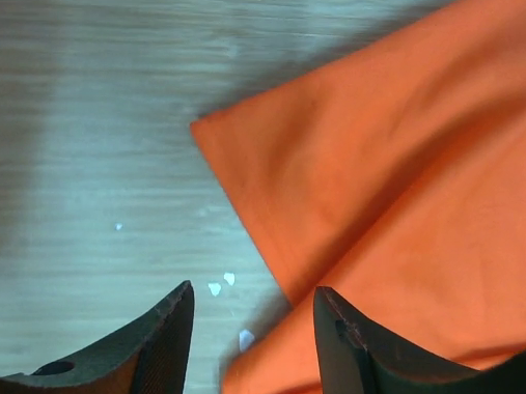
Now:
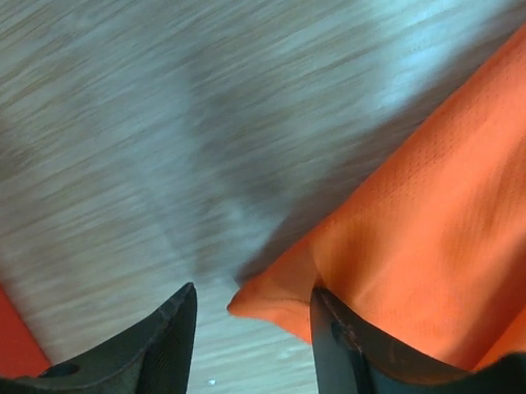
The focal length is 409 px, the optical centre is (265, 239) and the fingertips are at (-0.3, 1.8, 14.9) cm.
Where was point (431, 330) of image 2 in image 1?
[326, 214]
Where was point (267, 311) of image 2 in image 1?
[216, 155]
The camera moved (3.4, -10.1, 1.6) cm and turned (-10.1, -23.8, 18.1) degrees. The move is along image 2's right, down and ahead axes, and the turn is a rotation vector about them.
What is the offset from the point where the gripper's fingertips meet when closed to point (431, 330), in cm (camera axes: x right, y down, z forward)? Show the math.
Match in image 1: (326, 214)
Lens distortion: small
With the camera's turn undone = (326, 214) rotated by (10.1, 23.8, -18.1) degrees = (499, 78)
Disparity in y = 78 - 330 = -252 px
Pixels from centre = 78 - 239 = -161 px
Depth = (focal length × move down - pixels from centre × move ahead) / disparity = (409 × (-10.1) - (-161) × 1.6) / (-252) = (-4130.9 - (-257.6)) / (-252) = -3873.3 / (-252) = 15.4 cm
Right of the camera = (x - centre x) × depth / focal length = (431 - 265) × 15.4 / 409 = 6.3 cm
Down from the camera = (y - centre y) × depth / focal length = (330 - 239) × 15.4 / 409 = 3.4 cm
From the fingertips = (right, down, depth) - fingertips = (6.3, 3.4, 15.4) - (-0.3, 1.8, 14.9) = (6.6, 1.6, 0.5) cm
Is that point where the fingertips would close? no
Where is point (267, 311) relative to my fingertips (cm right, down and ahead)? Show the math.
Match in image 1: (216, 155)
Lens distortion: small
With the camera's turn undone = (216, 155) rotated by (10.1, 23.8, -18.1) degrees = (351, 67)
Disparity in y = 67 - 311 = -244 px
Pixels from centre = 67 - 239 = -172 px
Depth = (focal length × move down - pixels from centre × move ahead) / disparity = (409 × (-10.1) - (-172) × 1.6) / (-244) = (-4130.9 - (-275.2)) / (-244) = -3855.7 / (-244) = 15.8 cm
Right of the camera = (x - centre x) × depth / focal length = (267 - 265) × 15.8 / 409 = 0.1 cm
Down from the camera = (y - centre y) × depth / focal length = (311 - 239) × 15.8 / 409 = 2.8 cm
From the fingertips = (right, down, depth) - fingertips = (0.1, 2.8, 15.8) - (-0.3, 1.8, 14.9) = (0.4, 1.0, 0.9) cm
Is that point where the fingertips would close? maybe
